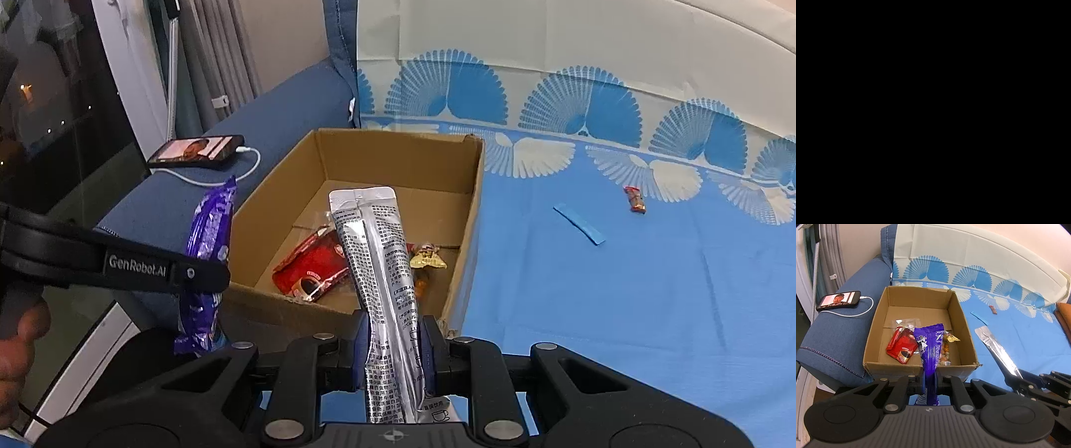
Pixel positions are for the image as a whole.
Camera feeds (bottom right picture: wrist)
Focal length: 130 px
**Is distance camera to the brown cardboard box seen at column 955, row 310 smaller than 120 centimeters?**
yes

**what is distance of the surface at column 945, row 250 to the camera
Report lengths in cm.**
57.9 centimeters

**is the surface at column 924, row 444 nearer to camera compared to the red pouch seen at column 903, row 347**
yes

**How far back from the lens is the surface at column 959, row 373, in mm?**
314 millimeters

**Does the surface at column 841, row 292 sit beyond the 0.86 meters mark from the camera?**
no

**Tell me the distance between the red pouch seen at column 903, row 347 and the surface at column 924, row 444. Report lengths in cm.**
36.4 centimeters

